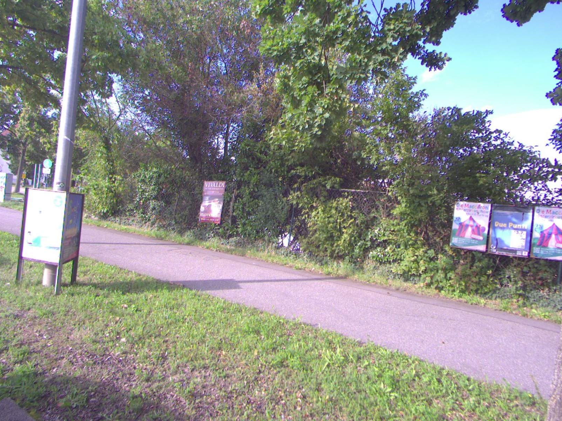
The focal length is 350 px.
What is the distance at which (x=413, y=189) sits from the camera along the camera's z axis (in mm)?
7062

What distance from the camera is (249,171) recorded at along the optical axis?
9534mm

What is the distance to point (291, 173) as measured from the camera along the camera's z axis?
8.94 m

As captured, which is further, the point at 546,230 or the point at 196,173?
the point at 196,173

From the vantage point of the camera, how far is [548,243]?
591 cm

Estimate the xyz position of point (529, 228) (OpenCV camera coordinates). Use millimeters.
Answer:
(4335, 306, 6029)

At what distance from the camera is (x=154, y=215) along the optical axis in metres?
11.4

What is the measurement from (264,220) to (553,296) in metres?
6.04

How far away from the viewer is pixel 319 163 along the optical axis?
9.14 m

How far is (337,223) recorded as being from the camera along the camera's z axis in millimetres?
7731

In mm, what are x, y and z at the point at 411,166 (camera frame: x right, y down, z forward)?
(2671, -874, 7125)

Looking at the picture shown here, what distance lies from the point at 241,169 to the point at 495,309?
6.70 m

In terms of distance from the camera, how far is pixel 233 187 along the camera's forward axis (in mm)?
9964

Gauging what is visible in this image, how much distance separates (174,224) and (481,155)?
8.36m

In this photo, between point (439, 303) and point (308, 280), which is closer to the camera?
point (439, 303)

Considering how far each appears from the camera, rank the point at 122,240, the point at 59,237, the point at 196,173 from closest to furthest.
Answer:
the point at 59,237 → the point at 122,240 → the point at 196,173

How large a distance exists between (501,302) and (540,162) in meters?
2.67

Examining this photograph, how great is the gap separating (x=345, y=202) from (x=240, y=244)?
3091mm

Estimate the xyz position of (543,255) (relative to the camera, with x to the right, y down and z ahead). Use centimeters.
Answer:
(453, 76, 595)

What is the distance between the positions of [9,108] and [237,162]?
25.3 m

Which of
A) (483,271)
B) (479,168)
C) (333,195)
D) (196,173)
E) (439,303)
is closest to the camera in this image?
(439,303)

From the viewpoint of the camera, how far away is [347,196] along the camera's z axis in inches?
339

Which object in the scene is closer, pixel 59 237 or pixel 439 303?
pixel 59 237
